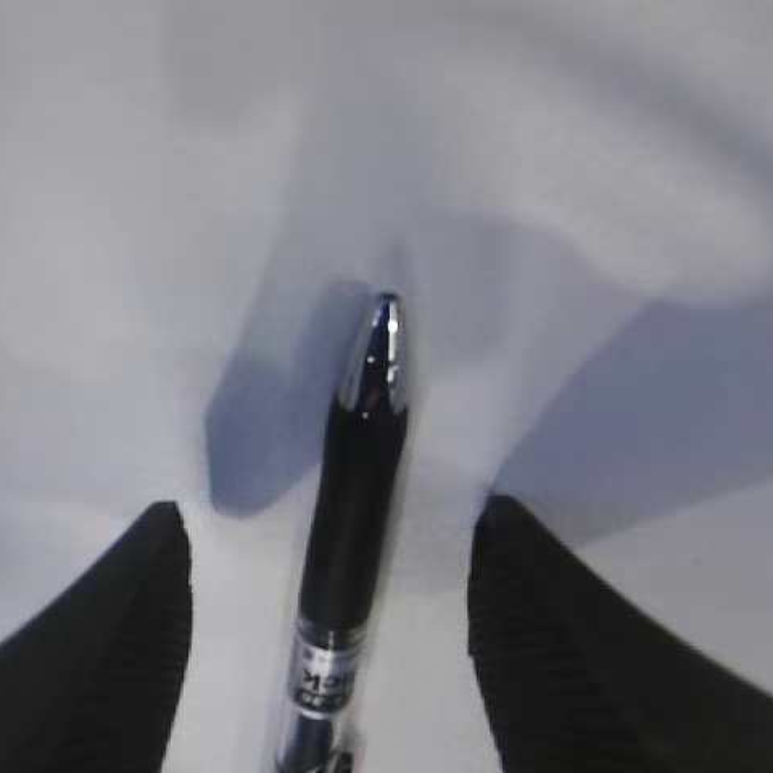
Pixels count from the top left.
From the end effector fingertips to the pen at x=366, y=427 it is 2.1 centimeters.
